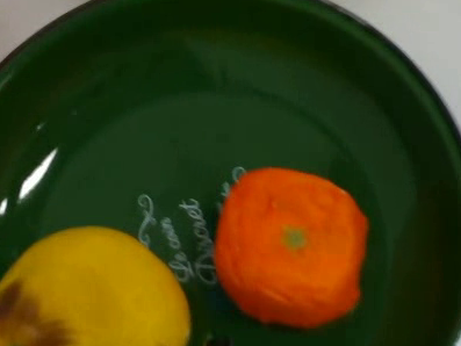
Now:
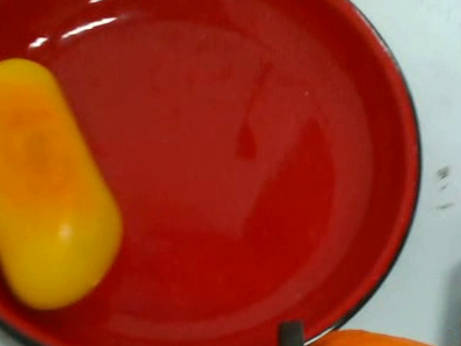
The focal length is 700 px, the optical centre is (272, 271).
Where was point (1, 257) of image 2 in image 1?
out of view
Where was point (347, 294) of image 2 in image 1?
out of view
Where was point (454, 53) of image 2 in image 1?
out of view
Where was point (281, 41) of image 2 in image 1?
out of view
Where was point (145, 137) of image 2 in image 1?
out of view
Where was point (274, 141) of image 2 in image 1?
out of view
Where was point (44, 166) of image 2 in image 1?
out of view
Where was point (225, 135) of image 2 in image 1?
out of view
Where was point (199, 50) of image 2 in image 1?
out of view
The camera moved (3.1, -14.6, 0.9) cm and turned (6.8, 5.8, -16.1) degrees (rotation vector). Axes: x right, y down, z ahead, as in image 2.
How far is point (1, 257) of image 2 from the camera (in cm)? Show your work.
Same point in image 1: out of view, so can't triangulate
Estimated depth ≈ 29.5 cm
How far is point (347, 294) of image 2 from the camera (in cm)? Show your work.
Same point in image 1: out of view, so can't triangulate
Estimated depth ≈ 31.8 cm
